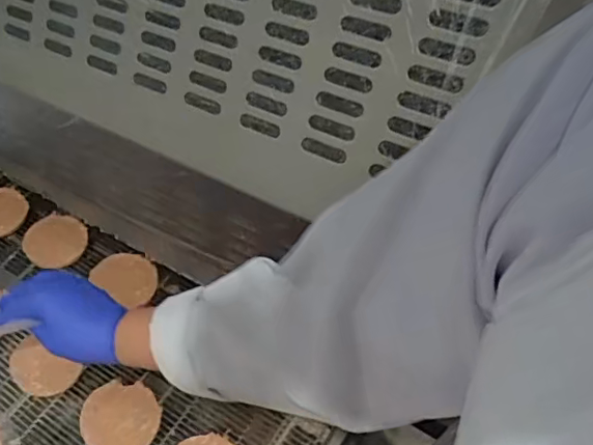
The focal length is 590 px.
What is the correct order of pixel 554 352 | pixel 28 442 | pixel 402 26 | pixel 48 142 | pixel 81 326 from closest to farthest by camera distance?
pixel 554 352, pixel 402 26, pixel 81 326, pixel 28 442, pixel 48 142

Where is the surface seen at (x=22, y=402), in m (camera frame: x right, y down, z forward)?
(-0.303, 0.198, 0.599)

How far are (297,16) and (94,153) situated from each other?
25.8cm

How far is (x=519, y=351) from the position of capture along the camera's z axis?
23.9 cm

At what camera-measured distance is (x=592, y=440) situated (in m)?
0.20

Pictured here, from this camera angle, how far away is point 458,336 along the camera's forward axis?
1.069 ft

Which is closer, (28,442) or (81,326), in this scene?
(81,326)

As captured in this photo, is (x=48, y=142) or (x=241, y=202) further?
(x=48, y=142)

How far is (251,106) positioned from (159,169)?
0.12m

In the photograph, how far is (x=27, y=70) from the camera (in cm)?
60.4

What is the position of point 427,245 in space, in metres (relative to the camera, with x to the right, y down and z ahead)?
(0.067, 0.014, 0.330)

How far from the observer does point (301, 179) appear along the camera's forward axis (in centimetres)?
49.7

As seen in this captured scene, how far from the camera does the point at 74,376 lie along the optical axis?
615 millimetres

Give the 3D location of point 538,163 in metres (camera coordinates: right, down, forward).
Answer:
(0.085, -0.019, 0.235)

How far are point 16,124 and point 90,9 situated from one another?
19.4 cm

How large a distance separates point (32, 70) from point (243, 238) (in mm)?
285

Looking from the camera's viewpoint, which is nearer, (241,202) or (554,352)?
(554,352)

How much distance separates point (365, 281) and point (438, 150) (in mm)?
91

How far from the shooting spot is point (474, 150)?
299mm

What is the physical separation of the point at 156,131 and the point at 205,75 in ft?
0.23

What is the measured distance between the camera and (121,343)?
50.8 centimetres

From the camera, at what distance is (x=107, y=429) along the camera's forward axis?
22.93 inches

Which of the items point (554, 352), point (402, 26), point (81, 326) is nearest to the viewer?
point (554, 352)
